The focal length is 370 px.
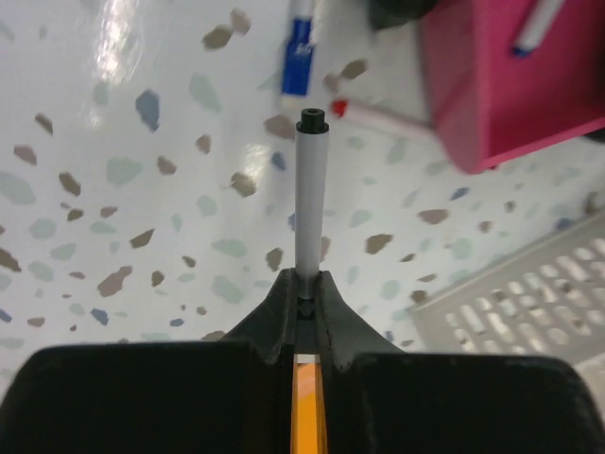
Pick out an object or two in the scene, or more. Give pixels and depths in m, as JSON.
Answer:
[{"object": "grey pen", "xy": [309, 189], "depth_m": 0.105}, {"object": "blue marker", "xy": [301, 57], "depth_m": 0.168}, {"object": "red-tipped pen", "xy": [378, 117], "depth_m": 0.197}]

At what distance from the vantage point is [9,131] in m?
0.176

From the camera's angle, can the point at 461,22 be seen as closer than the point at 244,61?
Yes

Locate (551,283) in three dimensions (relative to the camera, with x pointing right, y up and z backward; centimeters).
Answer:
(16.2, -3.4, -24.6)

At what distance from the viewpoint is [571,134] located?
0.171m

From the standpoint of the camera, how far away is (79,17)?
0.511 feet

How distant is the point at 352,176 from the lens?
8.59 inches

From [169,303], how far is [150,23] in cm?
16.7

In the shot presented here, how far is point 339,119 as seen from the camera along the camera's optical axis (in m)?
0.198

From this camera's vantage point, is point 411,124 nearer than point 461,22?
No

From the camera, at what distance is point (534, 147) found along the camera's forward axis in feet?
0.565

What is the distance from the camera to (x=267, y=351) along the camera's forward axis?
0.072 metres

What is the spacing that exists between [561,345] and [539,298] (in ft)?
0.114

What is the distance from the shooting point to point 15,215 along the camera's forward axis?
0.655 ft

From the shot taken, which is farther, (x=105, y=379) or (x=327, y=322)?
(x=327, y=322)

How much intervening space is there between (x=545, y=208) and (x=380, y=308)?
136 millimetres

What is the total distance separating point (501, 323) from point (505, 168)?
10.1 cm

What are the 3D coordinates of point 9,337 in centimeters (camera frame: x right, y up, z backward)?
(-20.1, -7.0, -24.6)
